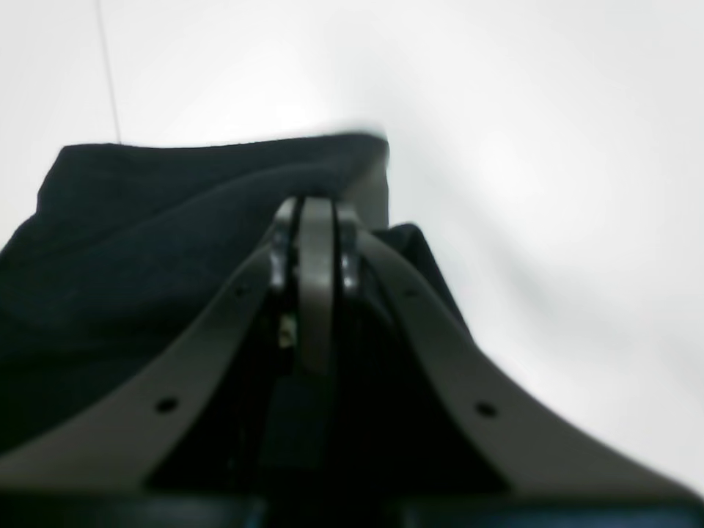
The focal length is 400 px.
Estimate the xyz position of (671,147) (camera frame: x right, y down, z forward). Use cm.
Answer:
(13.5, -5.0, 17.9)

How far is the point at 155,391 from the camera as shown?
58 millimetres

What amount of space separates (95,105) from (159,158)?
0.061 metres

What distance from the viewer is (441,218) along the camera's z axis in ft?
0.614

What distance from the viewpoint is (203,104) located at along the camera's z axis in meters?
0.205

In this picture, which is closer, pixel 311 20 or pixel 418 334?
pixel 418 334

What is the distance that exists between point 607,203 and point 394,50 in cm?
11.9

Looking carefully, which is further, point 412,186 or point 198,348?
point 412,186

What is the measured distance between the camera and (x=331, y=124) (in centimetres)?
19.6

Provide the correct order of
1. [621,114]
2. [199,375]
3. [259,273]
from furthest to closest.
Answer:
[621,114]
[259,273]
[199,375]

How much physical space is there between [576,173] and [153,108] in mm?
210

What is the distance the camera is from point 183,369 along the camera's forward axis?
0.063 m

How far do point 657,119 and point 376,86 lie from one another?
0.402 feet

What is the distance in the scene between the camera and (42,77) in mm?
218

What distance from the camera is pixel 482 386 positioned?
6.3cm

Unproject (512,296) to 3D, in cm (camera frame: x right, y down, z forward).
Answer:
(7.0, 1.4, 18.2)

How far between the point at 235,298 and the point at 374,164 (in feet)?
0.401

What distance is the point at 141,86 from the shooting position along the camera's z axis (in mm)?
210

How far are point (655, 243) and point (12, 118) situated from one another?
334 millimetres

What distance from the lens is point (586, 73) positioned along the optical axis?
185 millimetres

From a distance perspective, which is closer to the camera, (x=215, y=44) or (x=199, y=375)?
(x=199, y=375)

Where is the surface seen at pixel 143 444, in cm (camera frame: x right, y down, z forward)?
(-2.6, 2.2, 4.8)

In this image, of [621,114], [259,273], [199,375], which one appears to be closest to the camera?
[199,375]
